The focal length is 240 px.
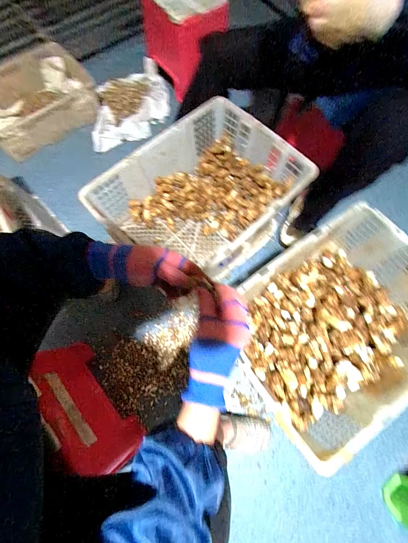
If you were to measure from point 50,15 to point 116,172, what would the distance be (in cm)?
136.5

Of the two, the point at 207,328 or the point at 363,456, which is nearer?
the point at 207,328

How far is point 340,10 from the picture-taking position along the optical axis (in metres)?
0.43

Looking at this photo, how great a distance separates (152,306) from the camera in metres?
0.82

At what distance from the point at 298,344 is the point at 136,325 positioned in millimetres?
528

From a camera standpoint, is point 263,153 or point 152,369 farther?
point 152,369

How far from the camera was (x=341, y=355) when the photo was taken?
0.55 metres

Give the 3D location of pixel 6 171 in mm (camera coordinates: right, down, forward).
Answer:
(-905, -459, 1087)

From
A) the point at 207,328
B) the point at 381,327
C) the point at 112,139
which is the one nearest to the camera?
the point at 207,328

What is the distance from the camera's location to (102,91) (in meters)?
1.16

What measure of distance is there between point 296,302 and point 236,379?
0.35 m

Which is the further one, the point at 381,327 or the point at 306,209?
the point at 306,209

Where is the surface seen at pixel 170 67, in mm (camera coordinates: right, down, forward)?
(-178, -1080, 1259)

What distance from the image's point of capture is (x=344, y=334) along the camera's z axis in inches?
20.50

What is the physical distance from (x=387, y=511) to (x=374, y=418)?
487 millimetres

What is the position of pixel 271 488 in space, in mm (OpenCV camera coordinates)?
(190, 610, 666)

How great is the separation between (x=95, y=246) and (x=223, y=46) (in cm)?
77.8

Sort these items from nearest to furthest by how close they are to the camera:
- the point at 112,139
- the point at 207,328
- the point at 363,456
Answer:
the point at 207,328 → the point at 363,456 → the point at 112,139

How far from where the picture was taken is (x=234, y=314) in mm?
289

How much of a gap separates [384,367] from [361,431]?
0.593 ft

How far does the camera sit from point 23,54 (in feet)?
3.88

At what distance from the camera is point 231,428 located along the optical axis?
0.65 m

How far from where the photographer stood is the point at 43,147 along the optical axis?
109.4 cm
